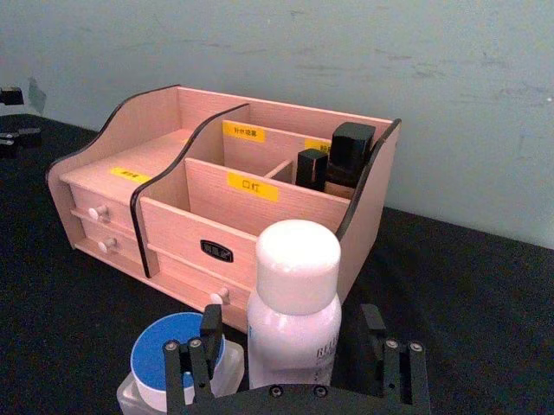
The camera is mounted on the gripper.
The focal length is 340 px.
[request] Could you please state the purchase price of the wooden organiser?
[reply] The price of the wooden organiser cannot be determined from the photo.
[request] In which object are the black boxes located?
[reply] In the wooden organiser
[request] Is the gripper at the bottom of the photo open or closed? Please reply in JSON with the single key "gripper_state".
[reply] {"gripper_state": "open"}
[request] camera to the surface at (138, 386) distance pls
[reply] 7.4 in
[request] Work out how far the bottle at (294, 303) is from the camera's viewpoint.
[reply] 5.3 in
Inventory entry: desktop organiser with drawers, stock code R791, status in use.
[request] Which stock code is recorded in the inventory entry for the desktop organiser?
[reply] Stock code R791
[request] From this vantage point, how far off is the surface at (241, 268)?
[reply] 10.0 in
